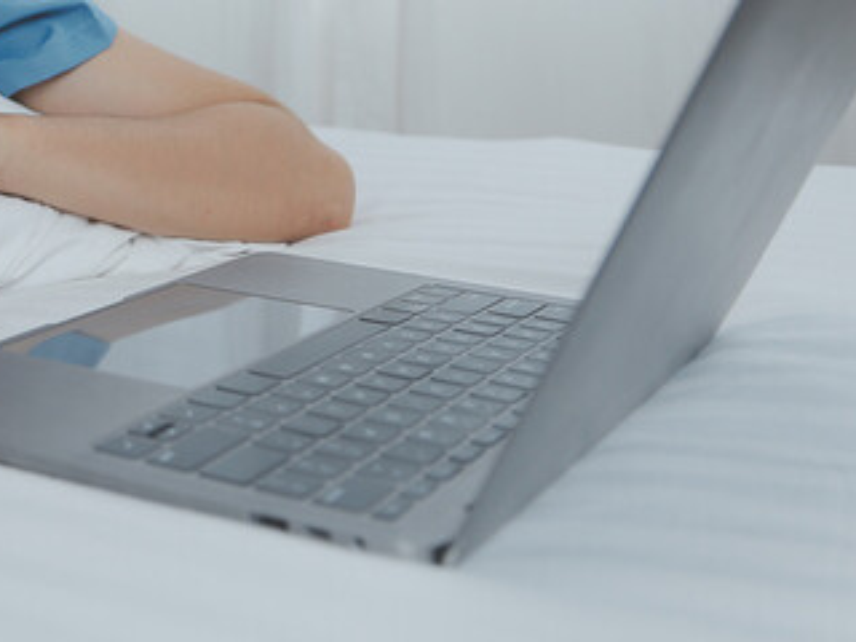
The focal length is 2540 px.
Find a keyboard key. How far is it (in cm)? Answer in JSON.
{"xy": [314, 349], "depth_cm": 95.4}
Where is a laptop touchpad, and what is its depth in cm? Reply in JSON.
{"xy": [180, 335], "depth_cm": 98.1}
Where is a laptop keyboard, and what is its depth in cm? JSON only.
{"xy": [365, 405], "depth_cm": 88.1}
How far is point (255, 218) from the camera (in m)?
1.268
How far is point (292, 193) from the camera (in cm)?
128.8
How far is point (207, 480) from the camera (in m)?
0.818
